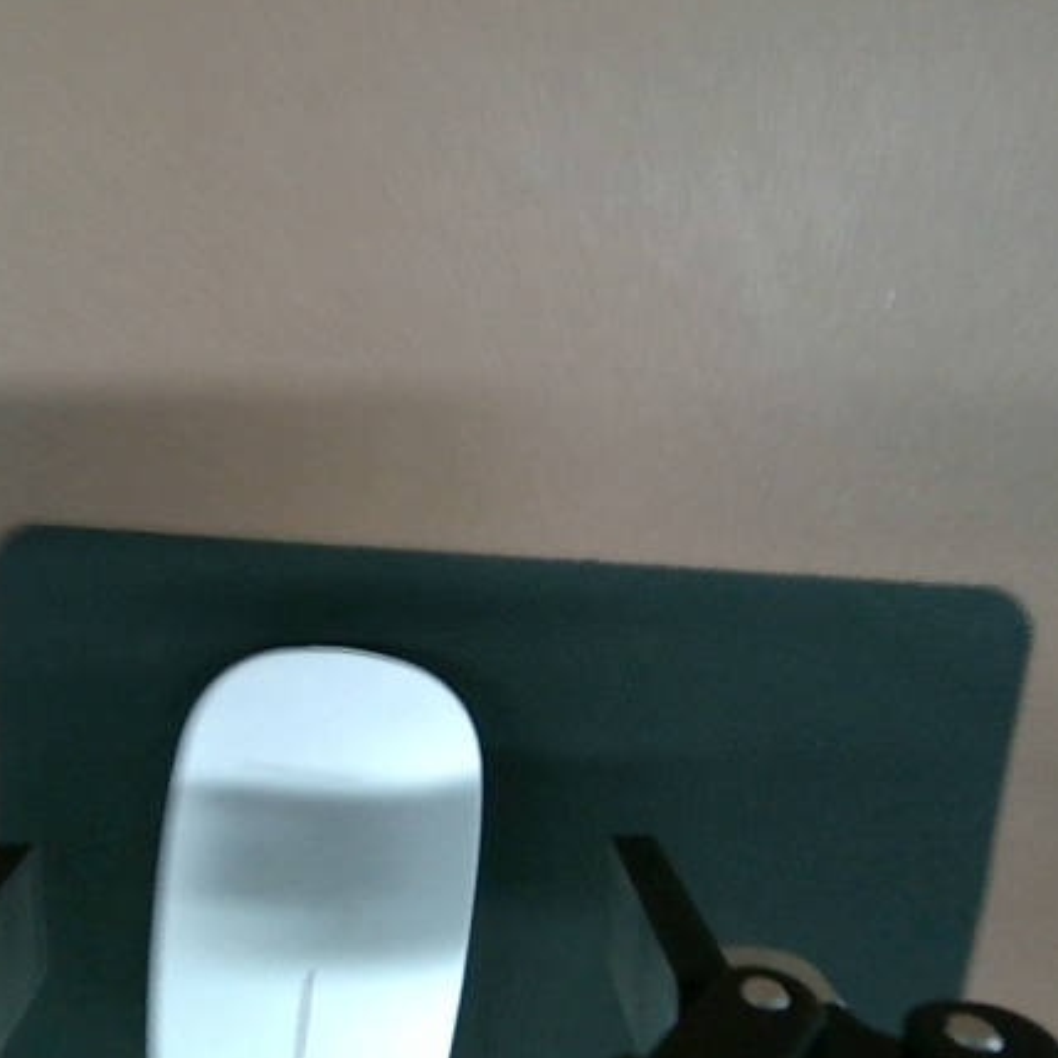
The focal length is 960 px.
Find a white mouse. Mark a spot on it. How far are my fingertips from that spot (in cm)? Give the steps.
Where the fingertips would meet: at (330, 857), depth ≈ 16.4 cm
White mouse: at (319, 861), depth ≈ 17.9 cm
Forward = object depth − fingertip depth = 17.9 − 16.4 = 1.5 cm
Right of the fingertips ≈ -0.3 cm
Down from the fingertips ≈ 0.6 cm
Distance = √(forward² + right² + down²) = √(1.5² + (-0.3)² + 0.6²) = 1.6 cm
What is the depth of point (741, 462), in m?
0.18
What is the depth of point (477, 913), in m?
0.20
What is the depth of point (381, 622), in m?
0.19
